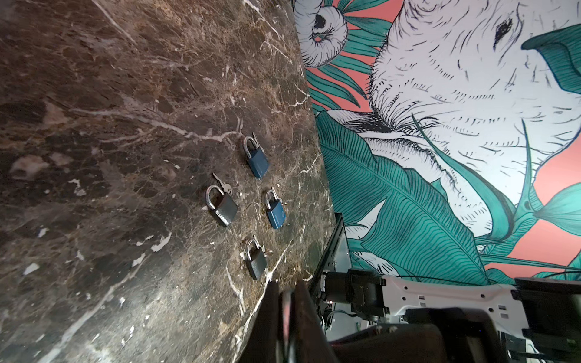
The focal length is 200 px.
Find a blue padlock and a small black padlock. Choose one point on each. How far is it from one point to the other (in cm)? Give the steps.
Blue padlock: pixel (275, 212), depth ≈ 35.1 cm
Small black padlock: pixel (255, 261), depth ≈ 29.2 cm
Difference in the image plane ≈ 6.1 cm
Depth difference = 35.1 − 29.2 = 5.9 cm
Straight-line distance = √(difference in the image plane² + depth difference²) = √(6.1² + 5.9²) = 8.5 cm
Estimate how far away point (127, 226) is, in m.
0.171
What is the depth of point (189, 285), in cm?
21.2
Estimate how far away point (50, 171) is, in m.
0.137
